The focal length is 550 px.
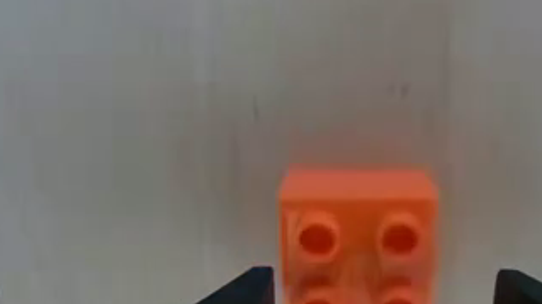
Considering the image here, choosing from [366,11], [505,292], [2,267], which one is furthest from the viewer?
[2,267]

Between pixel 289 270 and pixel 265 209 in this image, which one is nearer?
pixel 289 270

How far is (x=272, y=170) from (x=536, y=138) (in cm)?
5.9

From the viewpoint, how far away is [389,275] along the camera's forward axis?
0.346 feet

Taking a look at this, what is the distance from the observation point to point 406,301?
4.17 inches

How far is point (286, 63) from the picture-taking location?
0.392 ft

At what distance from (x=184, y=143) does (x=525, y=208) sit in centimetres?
7.9

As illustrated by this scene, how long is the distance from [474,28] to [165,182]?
7.6cm

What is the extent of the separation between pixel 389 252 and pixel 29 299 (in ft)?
0.303

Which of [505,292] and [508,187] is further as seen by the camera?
[508,187]

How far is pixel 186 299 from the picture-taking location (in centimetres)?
13.6

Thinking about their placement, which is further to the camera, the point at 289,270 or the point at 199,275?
the point at 199,275

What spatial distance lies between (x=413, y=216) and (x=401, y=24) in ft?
0.133

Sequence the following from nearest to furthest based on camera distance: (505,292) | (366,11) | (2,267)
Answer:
(505,292), (366,11), (2,267)

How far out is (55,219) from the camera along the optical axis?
13.5cm

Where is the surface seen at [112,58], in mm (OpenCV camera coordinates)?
(-33, -19, 124)

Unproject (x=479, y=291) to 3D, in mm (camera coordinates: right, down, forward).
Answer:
(51, 34, 127)

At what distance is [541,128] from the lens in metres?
0.116

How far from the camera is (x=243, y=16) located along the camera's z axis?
0.388ft

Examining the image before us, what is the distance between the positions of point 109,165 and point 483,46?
0.086 meters

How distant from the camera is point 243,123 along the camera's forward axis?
12.4cm

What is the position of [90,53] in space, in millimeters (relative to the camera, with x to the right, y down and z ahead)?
(-38, -21, 124)

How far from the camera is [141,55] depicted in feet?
0.403
